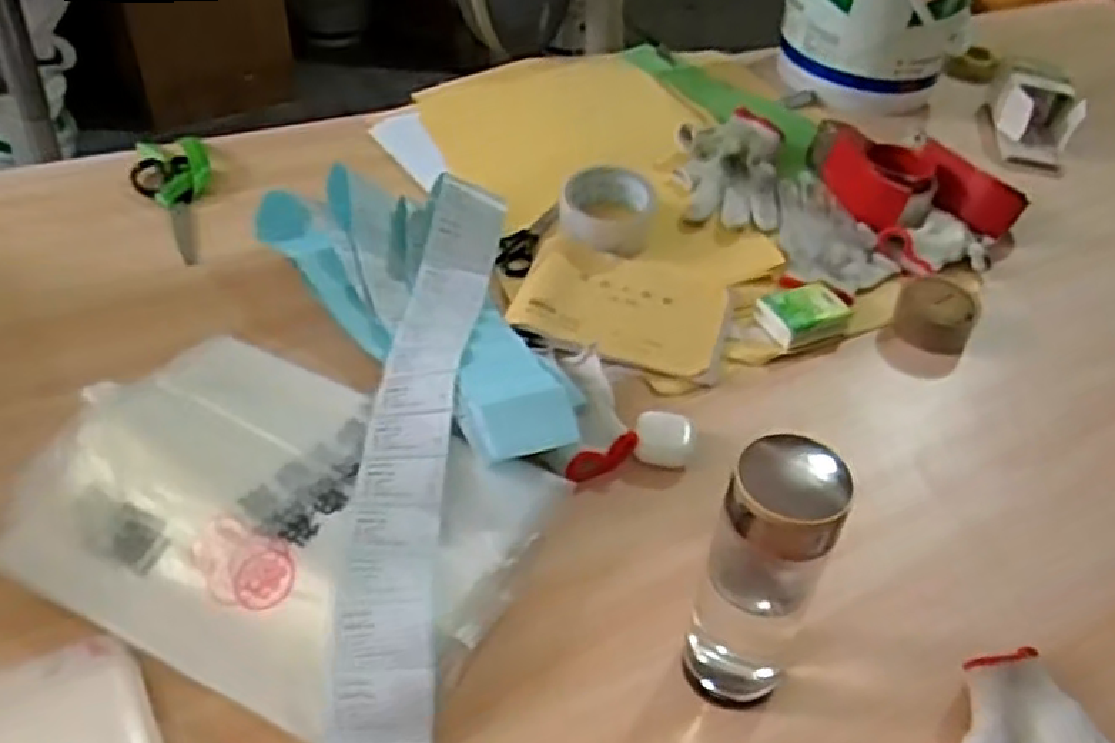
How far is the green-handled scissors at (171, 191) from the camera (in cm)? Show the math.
Edges: (204, 141), (183, 263)
True size across the line of sight ~ 11.4 cm
Size in the image = sqrt((204 - 183)**2 + (263 - 141)**2) = 124 px
Focal length ~ 950 px
Depth = focal length * true size / size in the image = 950 * 11.4 / 124 = 87.3 cm
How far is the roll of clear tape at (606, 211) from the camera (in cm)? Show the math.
Edges: (557, 206), (656, 206)
True size across the line of sight ~ 9.4 cm
Size in the image = 656 - 557 = 99 px
Depth = focal length * true size / size in the image = 950 * 9.4 / 99 = 90.2 cm
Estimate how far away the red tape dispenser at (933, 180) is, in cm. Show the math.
Edges: (815, 168), (1028, 206)
True size across the line of sight ~ 22.8 cm
Size in the image = sqrt((1028 - 815)**2 + (206 - 168)**2) = 216 px
Depth = focal length * true size / size in the image = 950 * 22.8 / 216 = 100.3 cm
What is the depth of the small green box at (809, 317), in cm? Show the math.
Edges: (761, 329), (846, 301)
True size across the line of sight ~ 8.1 cm
Size in the image = sqrt((846 - 761)**2 + (329 - 301)**2) = 89 px
Depth = focal length * true size / size in the image = 950 * 8.1 / 89 = 86.5 cm
